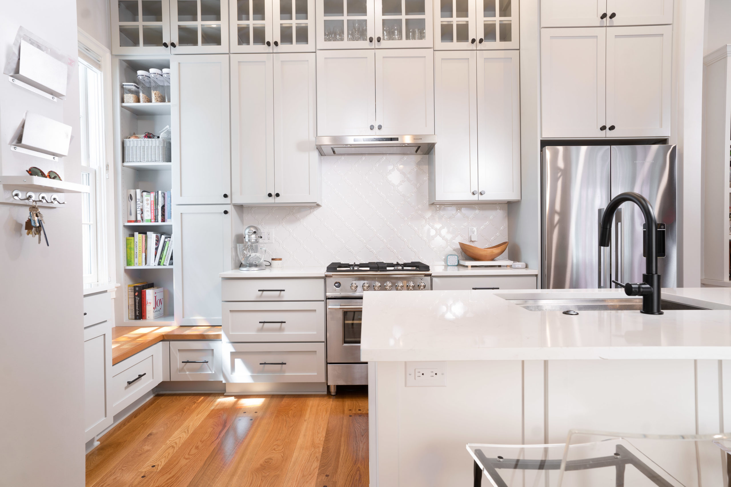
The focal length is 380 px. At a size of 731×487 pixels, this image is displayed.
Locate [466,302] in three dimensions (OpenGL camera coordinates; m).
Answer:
(0.38, -0.22, -1.42)

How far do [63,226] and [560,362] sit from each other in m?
1.83

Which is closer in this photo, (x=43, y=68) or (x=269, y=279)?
(x=43, y=68)

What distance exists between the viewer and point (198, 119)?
305 centimetres

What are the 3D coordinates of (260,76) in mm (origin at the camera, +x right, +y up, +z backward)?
(-845, 1351, -3045)

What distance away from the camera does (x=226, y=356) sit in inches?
113

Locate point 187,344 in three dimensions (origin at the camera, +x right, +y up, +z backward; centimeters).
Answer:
(-136, -77, -288)

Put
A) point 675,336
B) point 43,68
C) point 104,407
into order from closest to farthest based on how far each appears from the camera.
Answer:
point 675,336, point 43,68, point 104,407

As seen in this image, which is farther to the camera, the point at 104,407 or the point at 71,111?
the point at 104,407

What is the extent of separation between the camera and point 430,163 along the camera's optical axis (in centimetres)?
331

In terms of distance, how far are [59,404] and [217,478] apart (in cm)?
81

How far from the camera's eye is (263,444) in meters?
2.18

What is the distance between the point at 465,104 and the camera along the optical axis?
3033mm

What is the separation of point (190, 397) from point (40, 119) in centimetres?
224

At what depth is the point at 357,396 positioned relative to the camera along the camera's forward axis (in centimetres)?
286

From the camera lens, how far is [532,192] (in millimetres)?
2809

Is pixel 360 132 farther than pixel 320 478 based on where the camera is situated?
Yes

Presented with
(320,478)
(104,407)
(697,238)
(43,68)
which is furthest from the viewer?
(697,238)

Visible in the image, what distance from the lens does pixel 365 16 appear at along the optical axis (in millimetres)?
3039

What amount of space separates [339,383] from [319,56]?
2561mm

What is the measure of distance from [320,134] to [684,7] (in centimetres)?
274

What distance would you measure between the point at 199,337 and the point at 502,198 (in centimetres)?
262

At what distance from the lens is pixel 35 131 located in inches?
51.8
